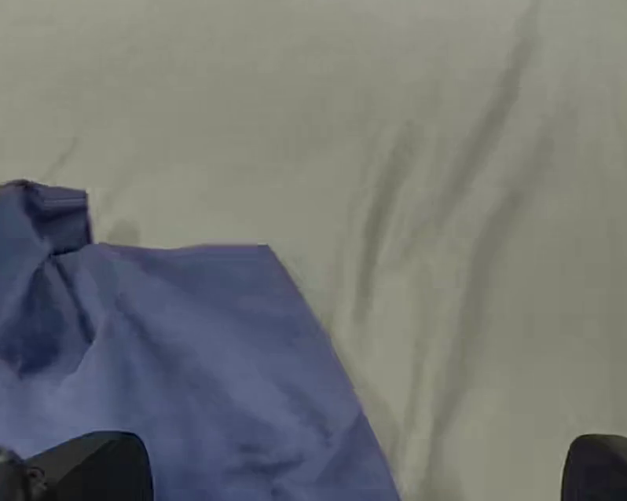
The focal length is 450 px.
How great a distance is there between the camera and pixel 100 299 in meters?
0.195

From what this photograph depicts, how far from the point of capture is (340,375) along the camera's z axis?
17.4 cm

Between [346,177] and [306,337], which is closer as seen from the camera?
[306,337]

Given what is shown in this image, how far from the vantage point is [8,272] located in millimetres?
194

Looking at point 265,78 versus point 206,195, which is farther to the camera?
point 265,78

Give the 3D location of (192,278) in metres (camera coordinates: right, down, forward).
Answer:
(-0.058, 0.013, 0.207)

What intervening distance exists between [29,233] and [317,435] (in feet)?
0.559

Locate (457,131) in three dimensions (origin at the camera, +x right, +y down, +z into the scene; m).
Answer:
(0.086, -0.072, 0.253)

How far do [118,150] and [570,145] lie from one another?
0.292m

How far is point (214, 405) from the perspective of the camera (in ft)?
0.563

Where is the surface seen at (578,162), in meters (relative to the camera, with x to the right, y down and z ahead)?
(0.155, -0.052, 0.227)

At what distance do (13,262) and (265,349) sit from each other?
0.453ft

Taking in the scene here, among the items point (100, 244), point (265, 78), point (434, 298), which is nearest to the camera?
point (434, 298)

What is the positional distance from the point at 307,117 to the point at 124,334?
0.561 feet

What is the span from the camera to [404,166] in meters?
0.239

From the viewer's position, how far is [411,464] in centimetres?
15.0

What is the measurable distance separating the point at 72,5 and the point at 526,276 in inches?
25.50

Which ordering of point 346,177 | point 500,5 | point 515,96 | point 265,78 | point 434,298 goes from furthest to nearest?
point 500,5
point 265,78
point 515,96
point 346,177
point 434,298

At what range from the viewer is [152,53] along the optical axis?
1.185 ft

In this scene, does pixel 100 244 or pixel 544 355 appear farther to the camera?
pixel 100 244

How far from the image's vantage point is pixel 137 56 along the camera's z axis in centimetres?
36.4

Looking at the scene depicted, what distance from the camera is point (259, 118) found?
280 mm

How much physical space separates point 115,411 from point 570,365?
0.191 m
